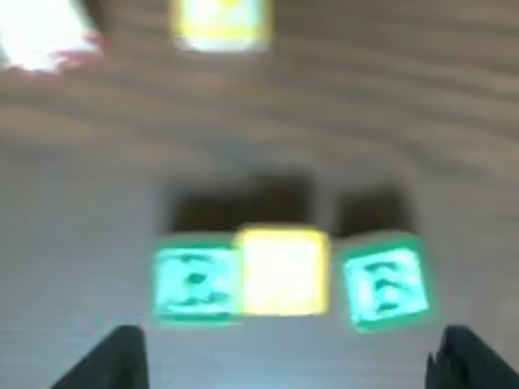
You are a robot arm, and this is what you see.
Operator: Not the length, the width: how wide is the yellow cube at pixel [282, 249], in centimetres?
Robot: 3.0 centimetres
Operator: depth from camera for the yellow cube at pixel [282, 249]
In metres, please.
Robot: 0.258 metres
